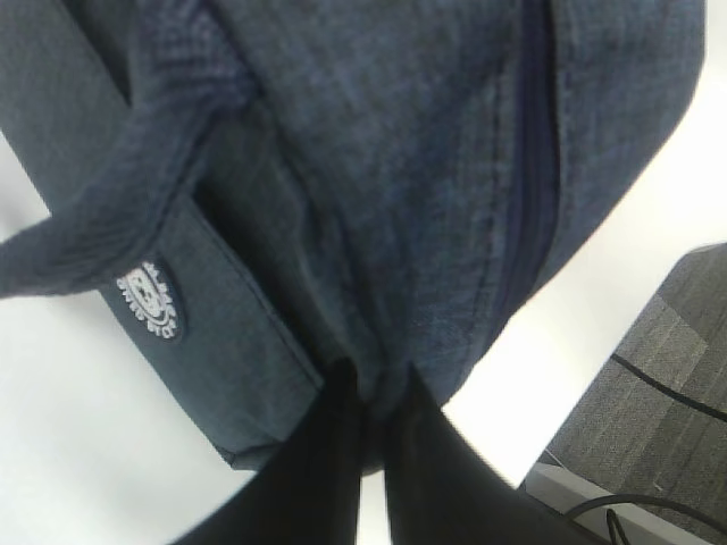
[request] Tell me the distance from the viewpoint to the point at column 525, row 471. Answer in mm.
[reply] 254
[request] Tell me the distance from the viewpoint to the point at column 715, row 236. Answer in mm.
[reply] 324
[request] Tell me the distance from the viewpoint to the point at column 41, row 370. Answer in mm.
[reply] 212
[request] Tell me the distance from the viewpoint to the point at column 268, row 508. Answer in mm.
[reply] 68
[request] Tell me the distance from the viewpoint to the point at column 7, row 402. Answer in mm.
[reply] 206
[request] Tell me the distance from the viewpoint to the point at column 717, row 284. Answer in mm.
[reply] 1322
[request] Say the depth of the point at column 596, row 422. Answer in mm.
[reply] 1133
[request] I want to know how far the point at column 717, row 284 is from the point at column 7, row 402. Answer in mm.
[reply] 1471
